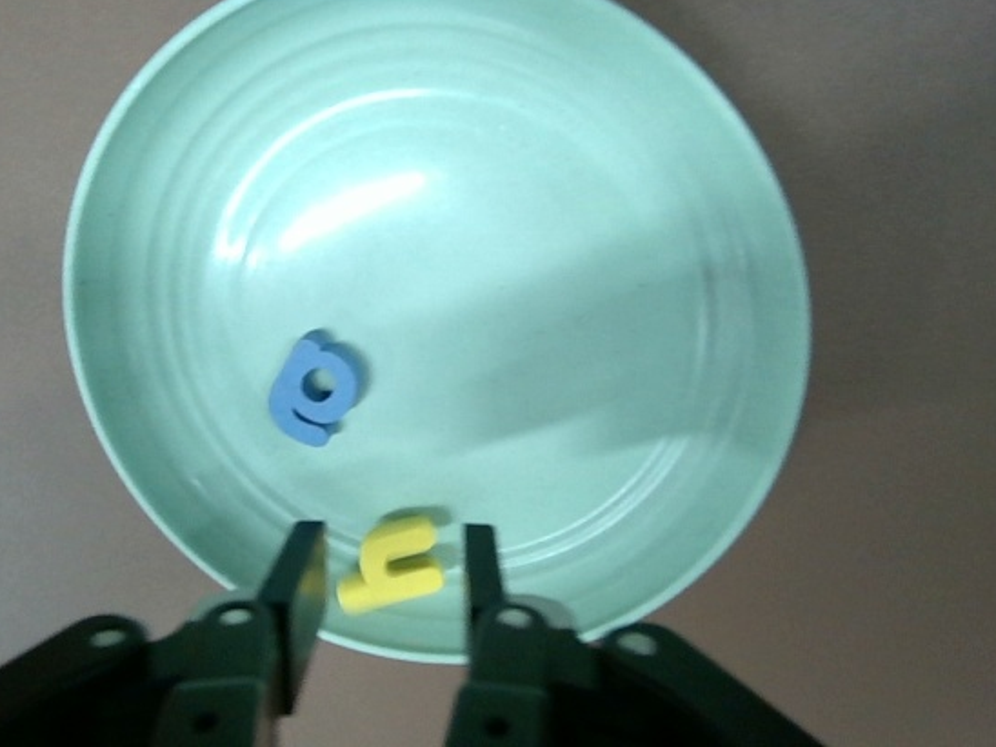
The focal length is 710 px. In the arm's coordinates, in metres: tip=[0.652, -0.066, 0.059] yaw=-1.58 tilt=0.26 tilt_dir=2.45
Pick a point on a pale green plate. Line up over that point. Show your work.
Pale green plate: at (215, 113)
Where the gripper would land: (433, 464)
Error right in the picture ≈ -0.055 m
Error up in the picture ≈ 0.106 m
Picture right, in the arm's axes = (cos(yaw), sin(yaw)) = (cos(-1.58), sin(-1.58)) = (-0.009, -1.000)
Picture up, in the arm's axes = (-sin(yaw), cos(yaw)) = (1.000, -0.009)
Move = error right × picture right + error up × picture up = -0.055 × (-0.009, -1.000) + 0.106 × (1.000, -0.009) = (0.106, 0.054) m
New position = tip + move = (0.652, -0.066) + (0.106, 0.054) = (0.758, -0.012) m
Length of the move = √(0.106² + 0.054²) = 0.119 m
Lined up before moving (within 0.02 m)? 0.119 ≥ 0.02, so no
